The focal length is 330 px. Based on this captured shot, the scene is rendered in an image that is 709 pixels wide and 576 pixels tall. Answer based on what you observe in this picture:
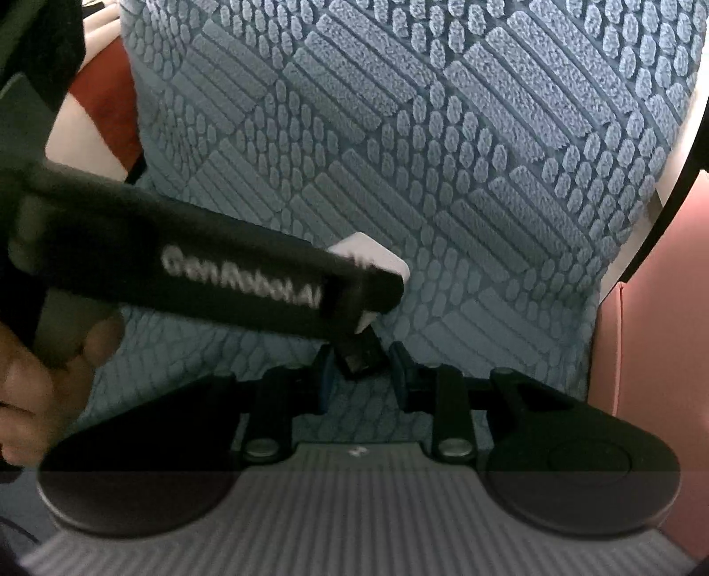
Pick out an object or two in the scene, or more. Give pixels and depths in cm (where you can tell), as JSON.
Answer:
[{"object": "white block", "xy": [381, 259]}, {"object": "small black connector", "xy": [359, 354], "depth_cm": 15.7}]

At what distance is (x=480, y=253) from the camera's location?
17.3 cm

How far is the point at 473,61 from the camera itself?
111mm

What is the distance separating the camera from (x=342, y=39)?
126 mm

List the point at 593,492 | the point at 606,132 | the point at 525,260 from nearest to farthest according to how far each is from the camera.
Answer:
the point at 593,492, the point at 606,132, the point at 525,260

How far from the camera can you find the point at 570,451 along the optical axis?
4.9 cm

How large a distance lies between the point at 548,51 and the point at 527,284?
0.12m

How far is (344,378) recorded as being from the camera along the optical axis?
0.516ft

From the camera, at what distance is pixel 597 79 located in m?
0.09

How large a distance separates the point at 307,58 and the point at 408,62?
0.05 m

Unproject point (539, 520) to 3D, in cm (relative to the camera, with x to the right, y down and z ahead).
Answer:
(2.8, 3.8, 3.6)

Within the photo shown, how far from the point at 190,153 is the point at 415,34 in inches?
6.92

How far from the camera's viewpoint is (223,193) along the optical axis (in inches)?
8.51

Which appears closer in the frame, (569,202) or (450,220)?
(569,202)

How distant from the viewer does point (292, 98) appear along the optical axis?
158 millimetres

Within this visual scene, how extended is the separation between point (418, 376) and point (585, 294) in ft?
0.42

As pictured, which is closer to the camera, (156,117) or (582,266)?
(582,266)

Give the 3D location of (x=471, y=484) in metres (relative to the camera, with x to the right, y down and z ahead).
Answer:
(0.019, 0.036, 0.047)
